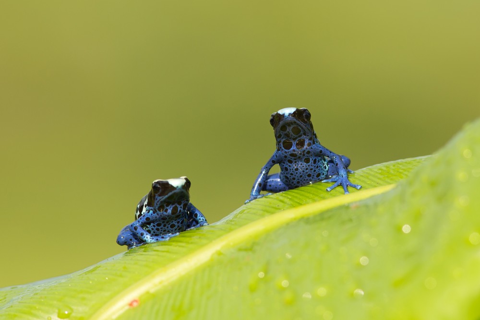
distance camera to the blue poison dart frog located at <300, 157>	19.6 cm.
